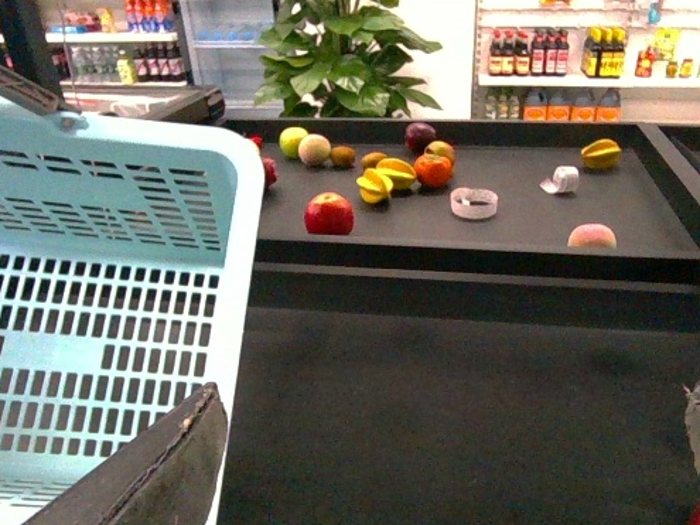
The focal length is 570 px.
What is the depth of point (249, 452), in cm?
63.2
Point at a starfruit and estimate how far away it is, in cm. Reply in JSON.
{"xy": [600, 152], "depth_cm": 133.7}
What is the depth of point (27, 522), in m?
0.066
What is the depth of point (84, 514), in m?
0.068
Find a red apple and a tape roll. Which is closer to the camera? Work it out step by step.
Red apple: at (327, 214), depth ≈ 105.6 cm
Tape roll: at (474, 203), depth ≈ 117.5 cm
Compare the depths: 105.6 < 117.5
Closer to the camera: red apple
